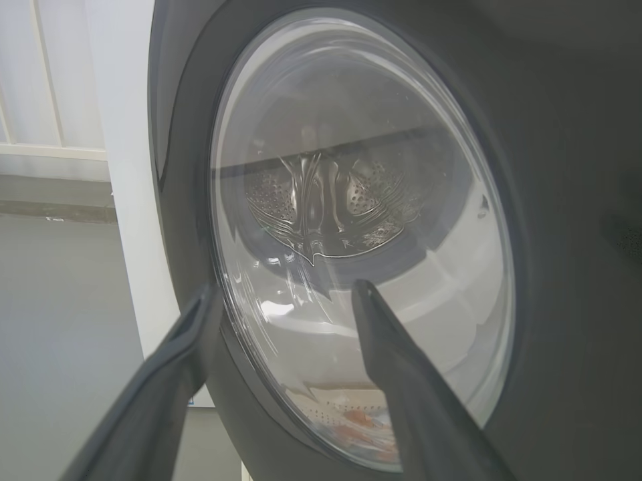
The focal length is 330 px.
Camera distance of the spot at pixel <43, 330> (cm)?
71.3 cm
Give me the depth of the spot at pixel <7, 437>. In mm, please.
512 mm
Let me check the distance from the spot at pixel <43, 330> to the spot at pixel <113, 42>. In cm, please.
72.3 cm
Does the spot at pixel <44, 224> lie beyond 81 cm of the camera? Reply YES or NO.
YES
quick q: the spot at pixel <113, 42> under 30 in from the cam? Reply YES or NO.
YES
